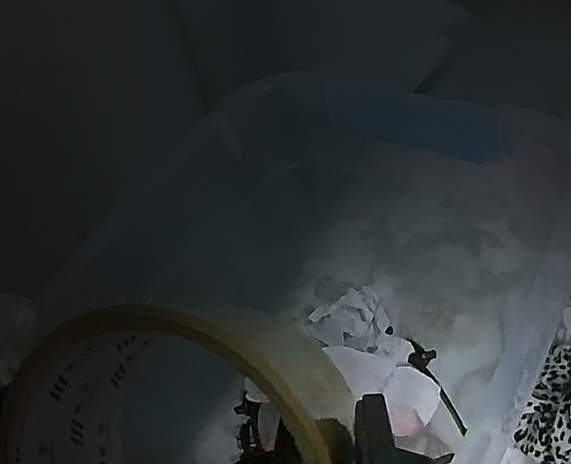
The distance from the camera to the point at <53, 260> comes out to 32 cm.
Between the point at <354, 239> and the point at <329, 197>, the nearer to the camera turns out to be the point at <329, 197>.
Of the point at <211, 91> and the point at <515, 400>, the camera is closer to the point at <515, 400>.
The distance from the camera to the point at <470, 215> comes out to 41 cm.
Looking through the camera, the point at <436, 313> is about 35 cm away.
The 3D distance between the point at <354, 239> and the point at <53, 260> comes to 23 cm.
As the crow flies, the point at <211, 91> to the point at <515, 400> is 31 cm.
